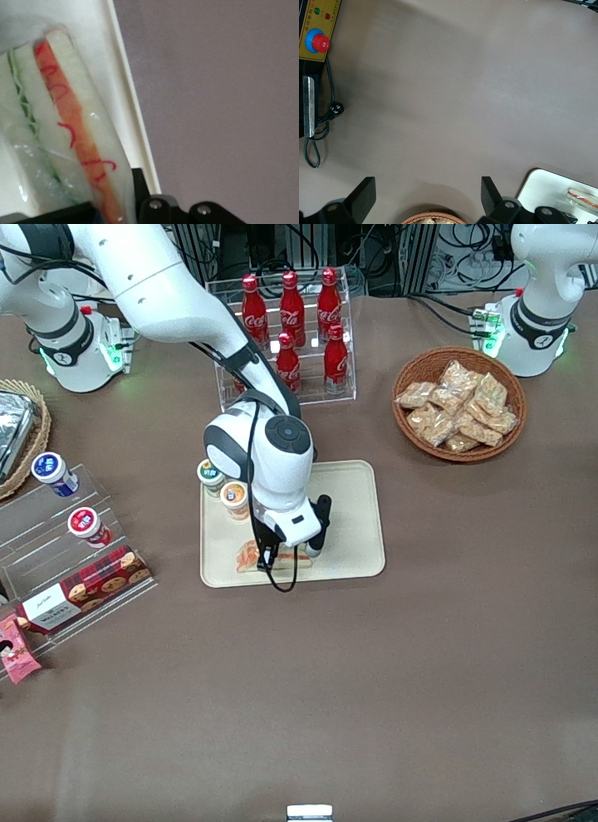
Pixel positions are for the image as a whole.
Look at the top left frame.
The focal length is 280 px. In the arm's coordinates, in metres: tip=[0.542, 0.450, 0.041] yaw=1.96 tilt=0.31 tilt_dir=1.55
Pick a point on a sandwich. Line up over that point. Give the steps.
Sandwich: at (60, 119)
Going straight down, the gripper lands at: (105, 141)
Error right in the picture ≈ -0.029 m
Error up in the picture ≈ 0.041 m
Picture right, in the arm's axes = (cos(yaw), sin(yaw)) = (cos(1.96), sin(1.96)) = (-0.379, 0.925)
Picture up, in the arm's axes = (-sin(yaw), cos(yaw)) = (-0.925, -0.379)
Move = error right × picture right + error up × picture up = -0.029 × (-0.379, 0.925) + 0.041 × (-0.925, -0.379) = (-0.027, -0.042) m
New position = tip + move = (0.542, 0.450) + (-0.027, -0.042) = (0.515, 0.408) m
Distance to move = √((-0.027)² + (-0.042)²) = 0.050 m
Lined up before moving (within 0.02 m)? 0.050 ≥ 0.02, so no
